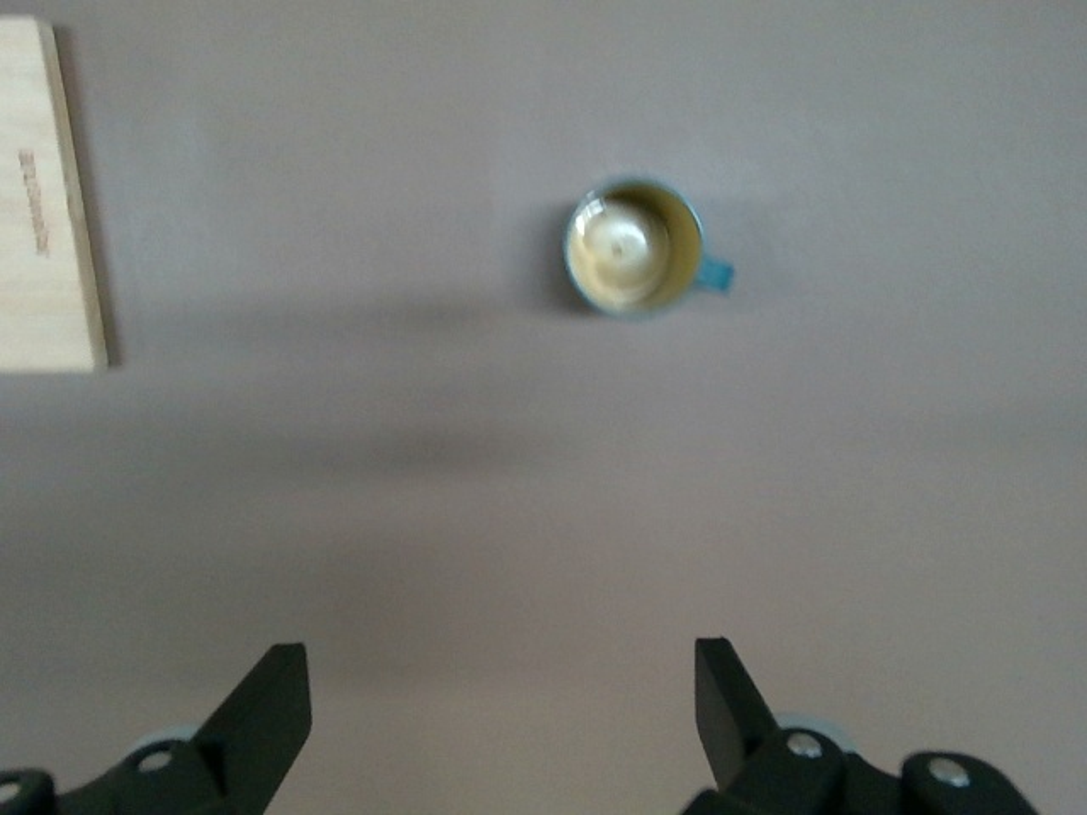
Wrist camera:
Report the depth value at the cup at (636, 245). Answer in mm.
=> approx. 470 millimetres
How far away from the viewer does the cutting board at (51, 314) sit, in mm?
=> approx. 481 millimetres
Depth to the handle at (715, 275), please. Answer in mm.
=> approx. 458 millimetres
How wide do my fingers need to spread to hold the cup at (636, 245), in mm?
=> approx. 90 millimetres
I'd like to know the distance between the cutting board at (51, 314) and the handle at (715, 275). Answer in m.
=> approx. 0.484 metres
